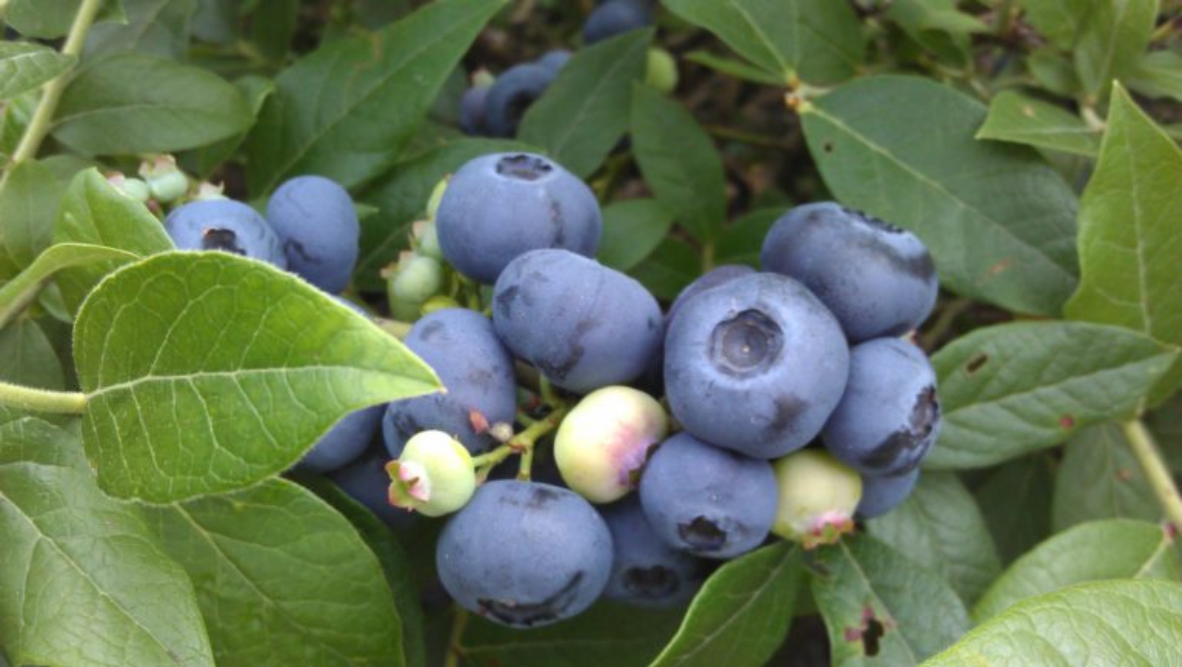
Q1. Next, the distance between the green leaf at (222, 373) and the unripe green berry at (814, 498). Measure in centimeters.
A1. Around 5.9 cm.

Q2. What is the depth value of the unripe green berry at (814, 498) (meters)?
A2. Around 0.166 m.

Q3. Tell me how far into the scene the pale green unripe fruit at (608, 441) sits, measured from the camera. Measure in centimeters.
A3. Around 15.7 cm.

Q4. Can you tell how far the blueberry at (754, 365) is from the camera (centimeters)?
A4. Around 15.5 cm.

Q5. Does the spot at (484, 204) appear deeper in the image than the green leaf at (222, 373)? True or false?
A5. True.

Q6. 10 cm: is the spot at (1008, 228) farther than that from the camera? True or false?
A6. True.

